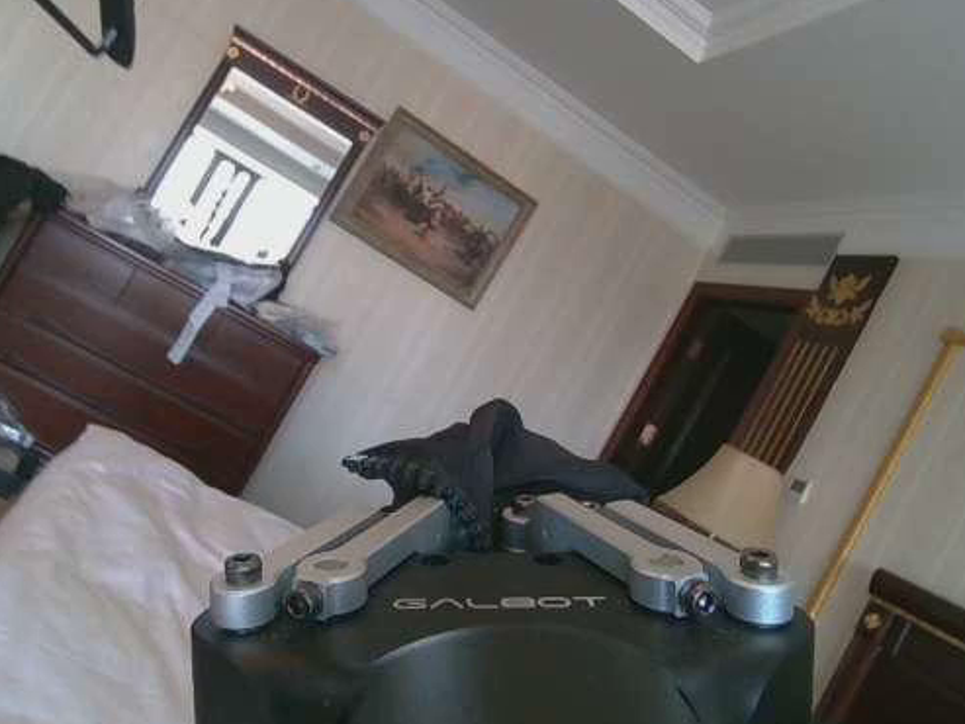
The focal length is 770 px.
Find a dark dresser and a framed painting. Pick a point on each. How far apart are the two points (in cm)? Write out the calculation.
Dark dresser: at (81, 317), depth ≈ 281.2 cm
Framed painting: at (423, 202), depth ≈ 361.1 cm
Difference in the image plane ≈ 135.0 cm
Depth difference = 361.1 − 281.2 = 79.9 cm
Distance = √(difference in the image plane² + depth difference²) = √(135.0² + 79.9²) = 156.9 cm
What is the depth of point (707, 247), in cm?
406.1
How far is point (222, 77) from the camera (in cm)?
327.2
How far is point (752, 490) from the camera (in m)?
2.552
